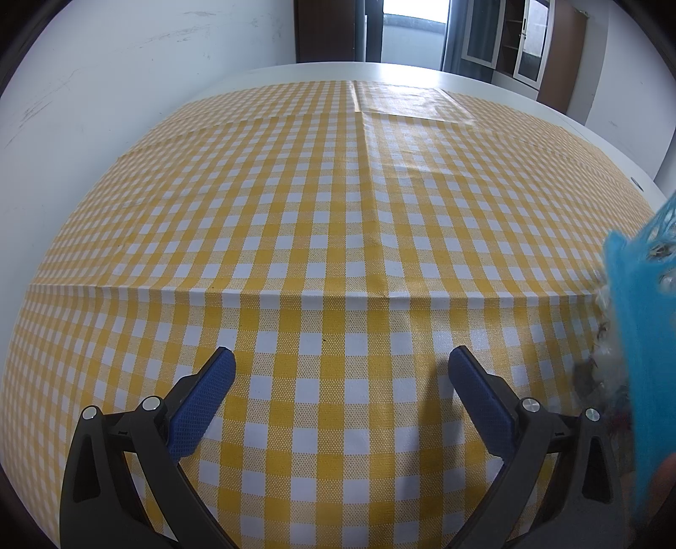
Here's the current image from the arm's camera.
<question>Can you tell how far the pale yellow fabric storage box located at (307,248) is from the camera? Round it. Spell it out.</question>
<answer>No pale yellow fabric storage box visible</answer>
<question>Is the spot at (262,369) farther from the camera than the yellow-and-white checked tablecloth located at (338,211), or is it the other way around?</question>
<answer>The yellow-and-white checked tablecloth located at (338,211)</answer>
